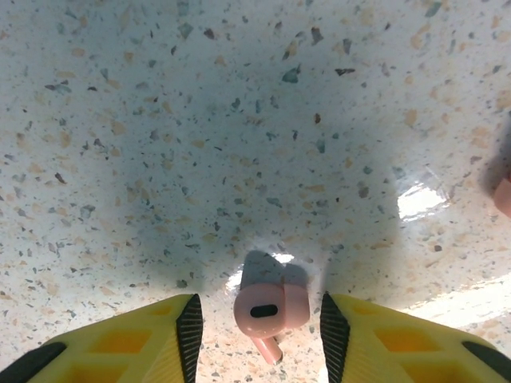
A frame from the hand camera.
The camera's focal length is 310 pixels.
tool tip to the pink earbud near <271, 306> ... 1 centimetre
